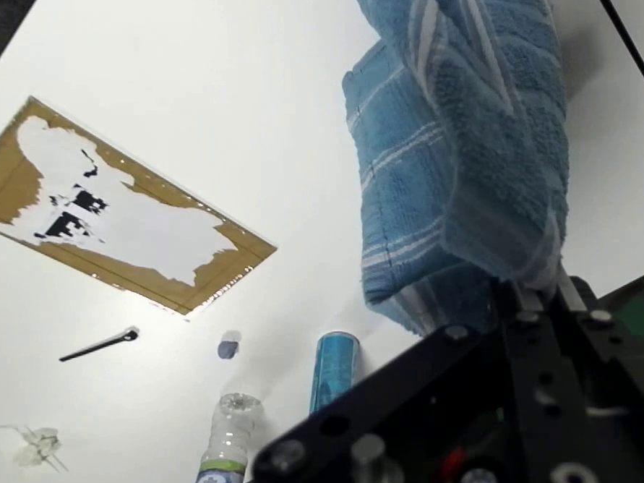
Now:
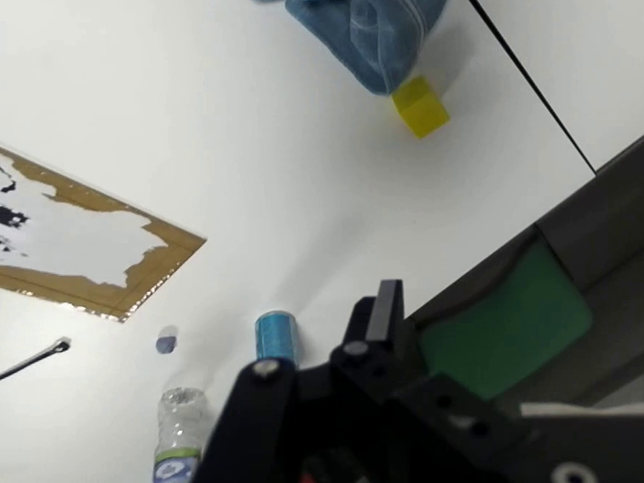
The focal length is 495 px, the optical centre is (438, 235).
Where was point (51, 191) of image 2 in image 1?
[130, 181]
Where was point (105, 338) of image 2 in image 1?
[170, 333]
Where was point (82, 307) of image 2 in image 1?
[151, 300]
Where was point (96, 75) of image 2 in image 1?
[180, 63]
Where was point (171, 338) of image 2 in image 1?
[233, 343]
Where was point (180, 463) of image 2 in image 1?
[222, 478]
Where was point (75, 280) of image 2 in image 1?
[147, 273]
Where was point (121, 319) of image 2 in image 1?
[186, 317]
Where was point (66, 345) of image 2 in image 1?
[134, 334]
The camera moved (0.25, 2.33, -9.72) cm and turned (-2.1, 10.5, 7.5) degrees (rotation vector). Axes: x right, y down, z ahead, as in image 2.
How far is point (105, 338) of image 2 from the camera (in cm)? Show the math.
Same point in image 1: (170, 333)
Lens distortion: small
With the camera's turn undone = (170, 333) rotated by (2.1, -10.5, -7.5) degrees = (58, 370)
Disparity in x = 58 - 105 = -47 px
Pixels from centre = 58 - 438 = -380 px
Depth = (focal length * move right - pixels from centre * move ahead) / disparity = (495 * 0.25 - (-380) * (-9.72)) / (-47) = (123.75 - 3693.6) / (-47) = -3569.85 / (-47) = 76.0 cm
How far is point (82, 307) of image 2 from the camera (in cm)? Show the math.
Same point in image 1: (151, 300)
Lens distortion: small
With the camera's turn undone = (151, 300) rotated by (2.1, -10.5, -7.5) degrees = (28, 337)
Disparity in x = 28 - 82 = -54 px
Pixels from centre = 28 - 438 = -410 px
Depth = (focal length * move right - pixels from centre * move ahead) / disparity = (495 * 0.25 - (-410) * (-9.72)) / (-54) = (123.75 - 3985.2) / (-54) = -3861.45 / (-54) = 71.5 cm
